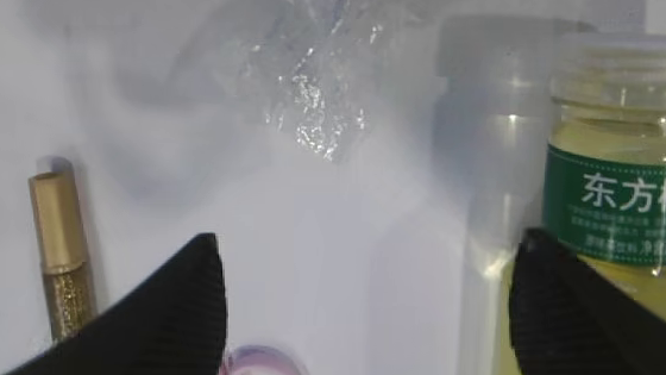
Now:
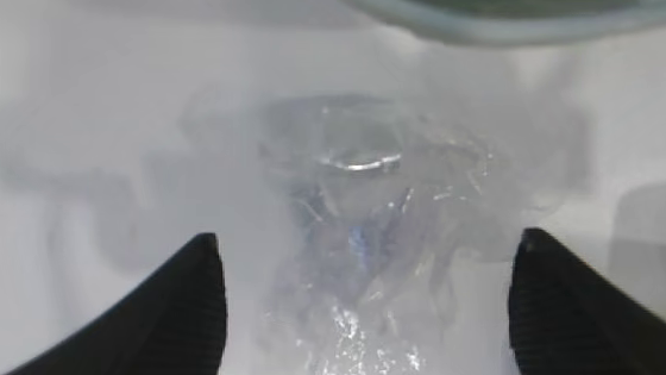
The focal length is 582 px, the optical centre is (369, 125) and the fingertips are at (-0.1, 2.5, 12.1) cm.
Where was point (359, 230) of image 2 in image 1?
out of view
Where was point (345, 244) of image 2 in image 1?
[306, 11]
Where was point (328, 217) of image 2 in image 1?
out of view
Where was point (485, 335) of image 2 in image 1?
[413, 90]
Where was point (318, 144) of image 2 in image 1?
out of view
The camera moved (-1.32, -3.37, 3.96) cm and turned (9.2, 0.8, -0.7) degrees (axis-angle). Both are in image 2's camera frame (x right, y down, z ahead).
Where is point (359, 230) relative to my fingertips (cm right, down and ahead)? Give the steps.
Same point in image 1: out of view, so can't triangulate
Estimated depth ≈ 15.1 cm
Right of the camera = (x − centre x) × depth ÷ focal length = (359 − 369) × 15.1 ÷ 582 = -0.3 cm
Down from the camera = (y − centre y) × depth ÷ focal length = (230 − 125) × 15.1 ÷ 582 = 2.7 cm
Offset = (right, down, depth) − fingertips = (-0.3, 2.7, 15.1) − (-0.1, 2.5, 12.1) = (-0.2, 0.2, 3.0) cm
Is that point where the fingertips would close? no
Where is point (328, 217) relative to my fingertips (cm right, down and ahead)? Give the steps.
Same point in image 1: out of view, so can't triangulate
Estimated depth ≈ 15.1 cm
Right of the camera = (x − centre x) × depth ÷ focal length = (328 − 369) × 15.1 ÷ 582 = -1.1 cm
Down from the camera = (y − centre y) × depth ÷ focal length = (217 − 125) × 15.1 ÷ 582 = 2.4 cm
Offset = (right, down, depth) − fingertips = (-1.1, 2.4, 15.1) − (-0.1, 2.5, 12.1) = (-1.0, -0.1, 3.0) cm
Is that point where the fingertips would close? no
